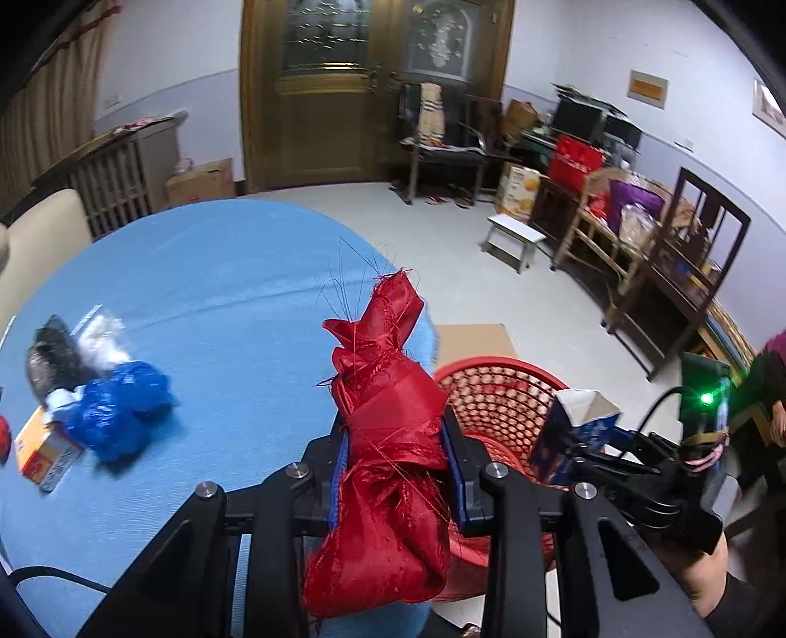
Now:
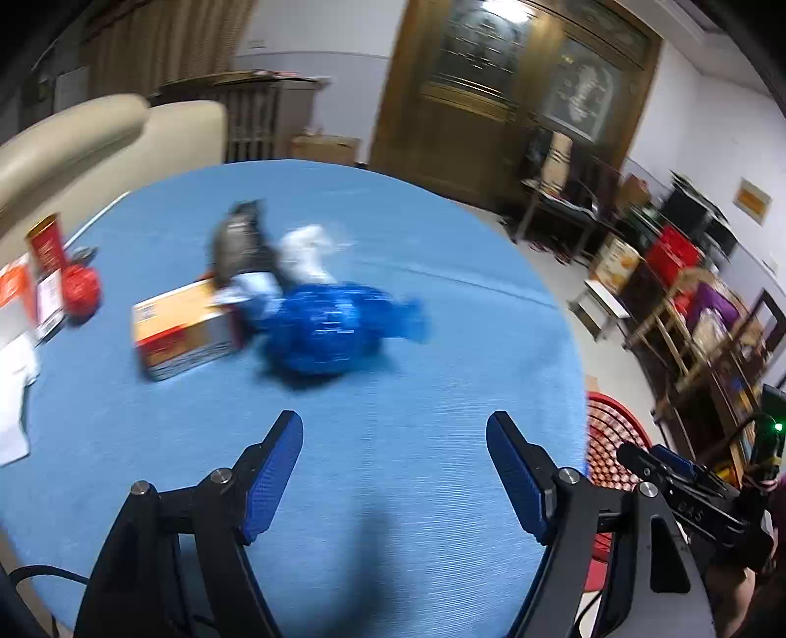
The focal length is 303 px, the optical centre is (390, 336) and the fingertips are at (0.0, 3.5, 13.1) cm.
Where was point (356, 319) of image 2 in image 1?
[115, 405]
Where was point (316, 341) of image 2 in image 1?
[91, 438]
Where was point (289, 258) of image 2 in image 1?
[86, 357]
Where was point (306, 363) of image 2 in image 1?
[104, 454]
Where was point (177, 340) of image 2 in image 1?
[39, 460]
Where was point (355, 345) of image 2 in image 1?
[130, 424]
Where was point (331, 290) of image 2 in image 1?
[100, 384]
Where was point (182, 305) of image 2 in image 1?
[34, 431]
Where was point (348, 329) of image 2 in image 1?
[110, 417]
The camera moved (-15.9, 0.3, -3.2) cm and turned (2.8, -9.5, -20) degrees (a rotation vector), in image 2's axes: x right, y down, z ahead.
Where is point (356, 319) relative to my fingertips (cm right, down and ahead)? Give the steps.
Match in image 1: (115, 405)
Lens distortion: too large to triangulate
Estimated depth ~ 20.6 cm
Right of the camera = (x - centre x) * depth / focal length = (356 - 390) * 20.6 / 303 = -2.3 cm
Down from the camera = (y - centre y) * depth / focal length = (319 - 336) * 20.6 / 303 = -1.2 cm
From the fingertips = (right, down, depth) - fingertips = (-2.3, -1.2, 20.6) - (0.0, 3.5, 13.1) = (-2.3, -4.7, 7.5) cm
Would closing now pinch that exact spot? no
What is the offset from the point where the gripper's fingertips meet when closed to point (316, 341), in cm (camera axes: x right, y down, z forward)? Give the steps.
Match in image 1: (91, 438)
Lens distortion: too large to triangulate
Estimated depth ~ 19.6 cm
Right of the camera = (x - centre x) * depth / focal length = (316 - 390) * 19.6 / 303 = -4.8 cm
Down from the camera = (y - centre y) * depth / focal length = (341 - 336) * 19.6 / 303 = 0.3 cm
From the fingertips = (right, down, depth) - fingertips = (-4.8, 0.3, 19.6) - (0.0, 3.5, 13.1) = (-4.8, -3.2, 6.5) cm
Would closing now pinch that exact spot? no
